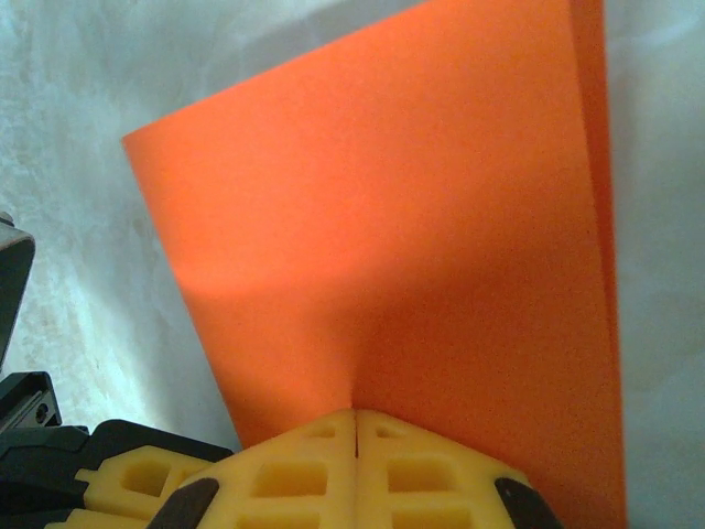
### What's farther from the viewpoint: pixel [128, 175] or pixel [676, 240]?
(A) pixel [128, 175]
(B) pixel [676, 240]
(A) pixel [128, 175]

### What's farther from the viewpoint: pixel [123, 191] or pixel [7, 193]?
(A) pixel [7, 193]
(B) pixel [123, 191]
(A) pixel [7, 193]

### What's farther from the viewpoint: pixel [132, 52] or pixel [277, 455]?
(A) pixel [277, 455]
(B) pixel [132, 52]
(B) pixel [132, 52]

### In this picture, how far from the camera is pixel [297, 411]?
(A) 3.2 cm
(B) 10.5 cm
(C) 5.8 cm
(B) 10.5 cm

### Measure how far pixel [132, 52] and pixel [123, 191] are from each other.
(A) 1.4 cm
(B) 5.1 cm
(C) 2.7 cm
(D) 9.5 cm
(B) 5.1 cm

